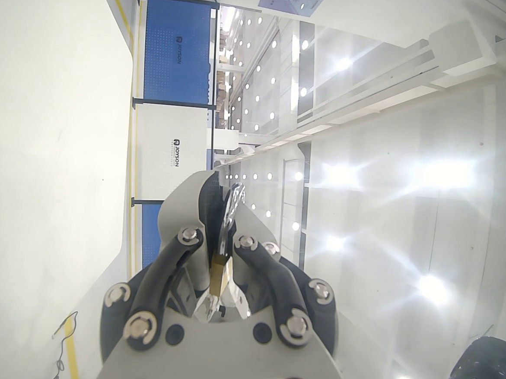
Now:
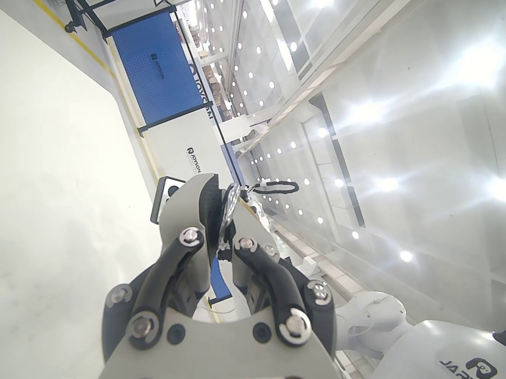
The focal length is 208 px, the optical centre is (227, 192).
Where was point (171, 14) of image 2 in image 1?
[213, 10]
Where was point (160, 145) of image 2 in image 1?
[147, 123]
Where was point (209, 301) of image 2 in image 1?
hidden
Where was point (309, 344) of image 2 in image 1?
on the gripper
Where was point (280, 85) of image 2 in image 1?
[279, 119]
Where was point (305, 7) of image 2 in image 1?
[326, 63]
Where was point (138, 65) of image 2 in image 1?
[159, 39]
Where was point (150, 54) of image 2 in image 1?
[176, 35]
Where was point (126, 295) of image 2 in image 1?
on the gripper
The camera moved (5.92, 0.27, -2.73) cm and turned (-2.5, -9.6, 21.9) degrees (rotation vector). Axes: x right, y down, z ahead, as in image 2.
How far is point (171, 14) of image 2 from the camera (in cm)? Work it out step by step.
Same point in image 1: (213, 10)
Lens distortion: too large to triangulate
Depth by eye: about 291.1 cm
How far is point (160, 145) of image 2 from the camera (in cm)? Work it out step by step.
Same point in image 1: (147, 123)
Lens distortion: small
Corrected for the turn = (147, 123) rotated by (2.5, 9.6, -21.9) degrees = (163, 144)
Shift in x = 163 - 160 = 3 px, too small to triangulate
Depth by eye: about 306.3 cm
